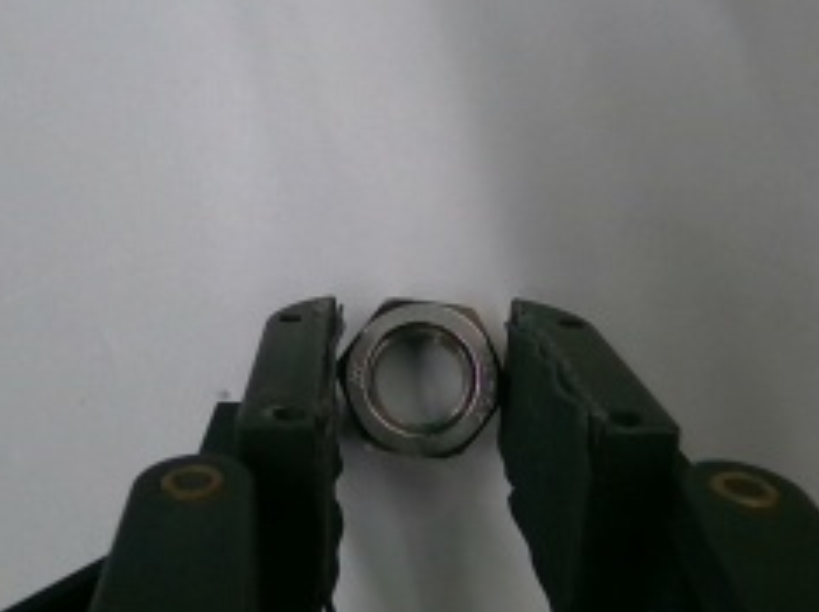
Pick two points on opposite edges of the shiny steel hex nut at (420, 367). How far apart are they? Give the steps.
Actual size ≈ 2.0 cm
Opposite edges: (420, 302), (420, 452)
Apparent size = 452 − 302 = 150 px
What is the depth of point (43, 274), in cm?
12.2
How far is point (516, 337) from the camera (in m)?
0.089
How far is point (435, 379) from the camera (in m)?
0.097
